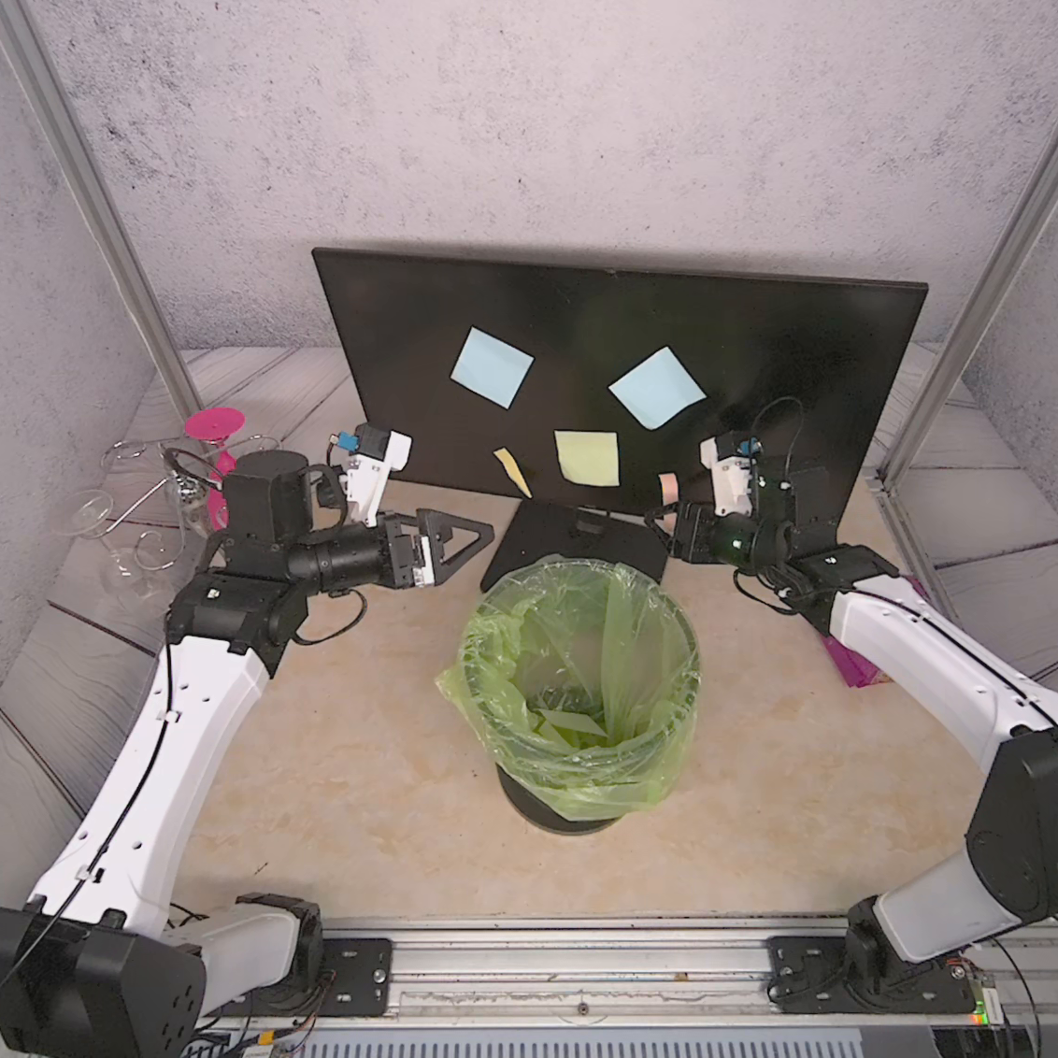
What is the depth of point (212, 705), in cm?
46.5
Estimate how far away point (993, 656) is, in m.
0.515
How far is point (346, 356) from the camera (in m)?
0.866
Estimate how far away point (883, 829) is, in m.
0.845
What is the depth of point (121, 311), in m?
0.978
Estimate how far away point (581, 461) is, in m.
0.885
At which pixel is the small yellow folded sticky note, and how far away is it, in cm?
(507, 461), 92.0 cm
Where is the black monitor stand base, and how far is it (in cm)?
(542, 530), 114.1 cm
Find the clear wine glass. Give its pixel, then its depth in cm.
(153, 550), 77.9 cm
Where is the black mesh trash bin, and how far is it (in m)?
(560, 826), 0.850 m
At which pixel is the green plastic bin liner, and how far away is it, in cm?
(580, 678), 87.5 cm
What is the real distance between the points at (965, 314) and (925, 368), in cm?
10.3
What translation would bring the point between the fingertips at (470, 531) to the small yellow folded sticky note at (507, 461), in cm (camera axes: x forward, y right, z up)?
23.2, 3.1, 9.0
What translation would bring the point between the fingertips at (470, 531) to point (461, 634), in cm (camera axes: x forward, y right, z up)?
3.2, -1.2, -10.5
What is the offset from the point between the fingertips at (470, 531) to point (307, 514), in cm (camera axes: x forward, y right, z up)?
-11.3, -12.6, 1.5
